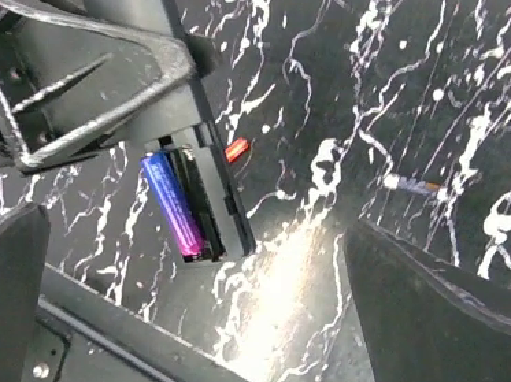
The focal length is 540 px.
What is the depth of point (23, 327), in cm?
13.1
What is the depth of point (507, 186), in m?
0.36
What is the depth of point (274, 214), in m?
0.44
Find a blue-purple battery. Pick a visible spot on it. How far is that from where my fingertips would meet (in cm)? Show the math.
Where the fingertips would meet: at (192, 237), depth ≈ 14.9 cm
Blue-purple battery: at (173, 204), depth ≈ 21.2 cm
Ahead = object depth - fingertip depth = 21.2 - 14.9 = 6.3 cm
Right of the fingertips ≈ -0.8 cm
Down from the fingertips ≈ -0.5 cm
Total distance = √(ahead² + right² + down²) = √(6.3² + (-0.8)² + (-0.5)²) = 6.4 cm
